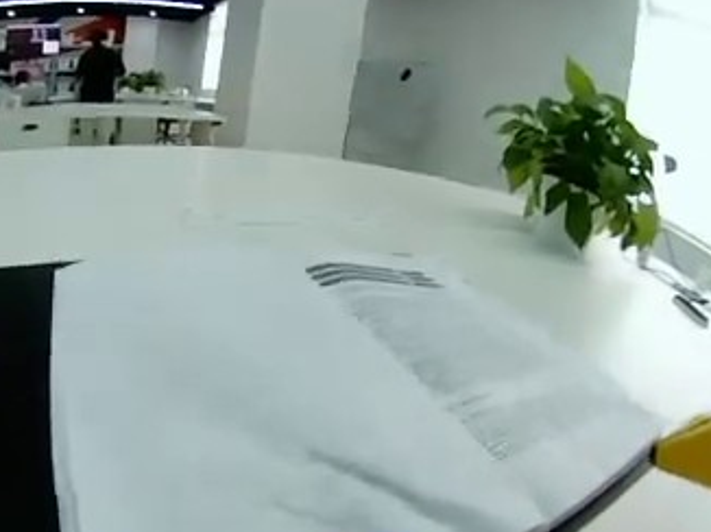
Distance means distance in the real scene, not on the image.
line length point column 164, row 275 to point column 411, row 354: 0.179 m
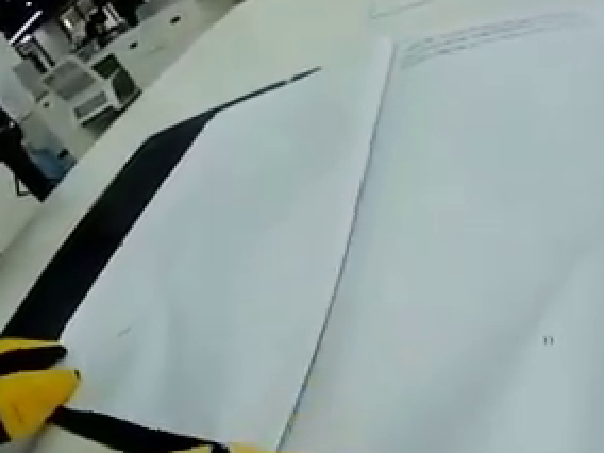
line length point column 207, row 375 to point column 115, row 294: 0.115 m
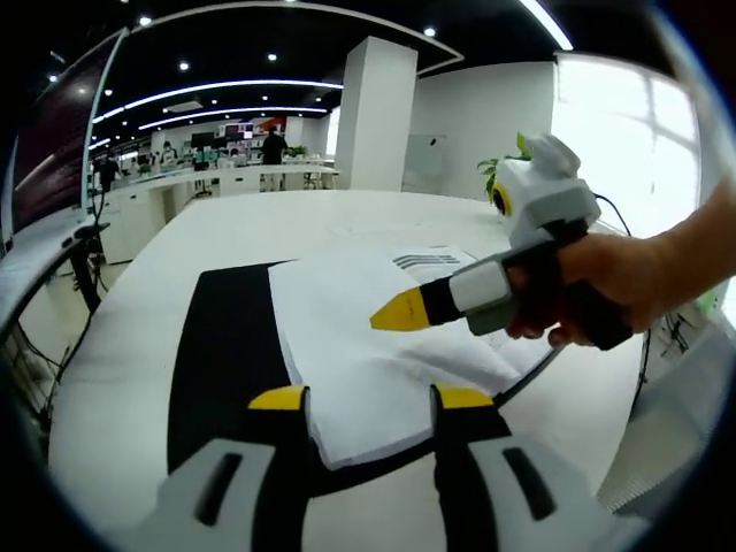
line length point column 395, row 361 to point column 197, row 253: 0.390 m
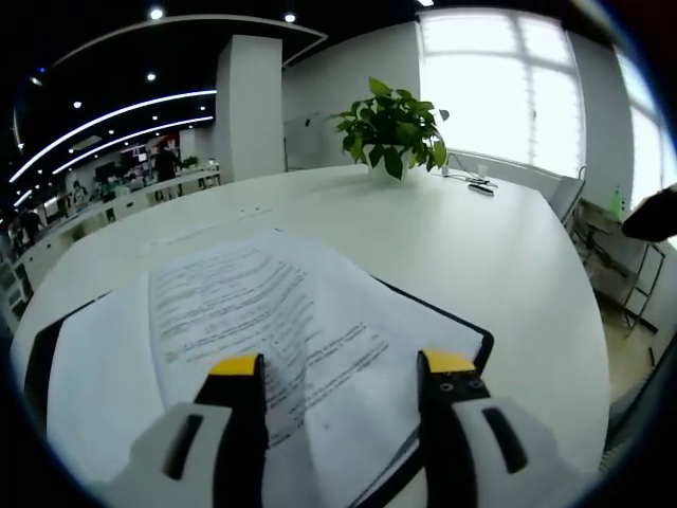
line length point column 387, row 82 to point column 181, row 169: 4.371 m
